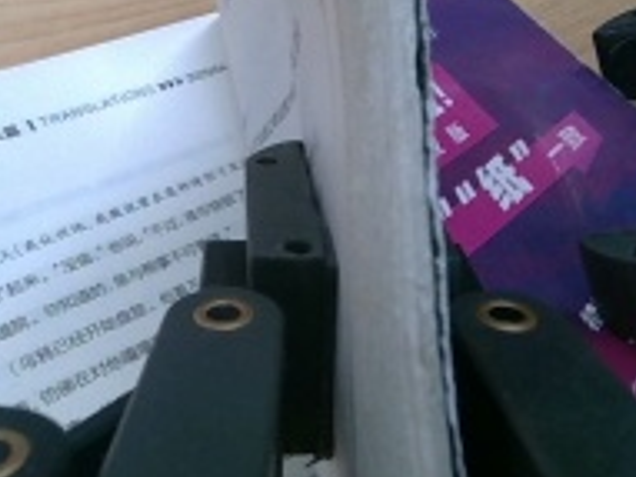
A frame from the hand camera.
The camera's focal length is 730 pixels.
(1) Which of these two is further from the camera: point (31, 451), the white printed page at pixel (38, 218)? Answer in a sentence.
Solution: Of point (31, 451) and the white printed page at pixel (38, 218), the one sitting further away is the white printed page at pixel (38, 218).
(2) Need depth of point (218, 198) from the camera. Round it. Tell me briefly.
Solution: The camera sees point (218, 198) at a depth of 6 inches.
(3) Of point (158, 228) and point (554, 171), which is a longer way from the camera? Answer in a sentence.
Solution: When point (158, 228) and point (554, 171) are compared by camera distance, the farther is point (554, 171).
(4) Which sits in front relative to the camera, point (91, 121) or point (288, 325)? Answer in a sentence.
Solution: Of point (91, 121) and point (288, 325), the camera is closer to point (288, 325).
